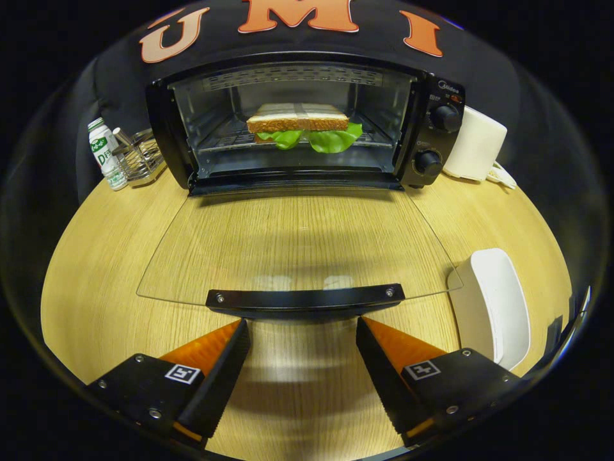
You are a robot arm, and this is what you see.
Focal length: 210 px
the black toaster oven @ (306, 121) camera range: 178 millimeters
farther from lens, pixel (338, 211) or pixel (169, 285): pixel (338, 211)
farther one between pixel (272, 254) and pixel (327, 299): pixel (272, 254)
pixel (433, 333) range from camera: 138 millimeters
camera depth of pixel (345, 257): 195 millimeters
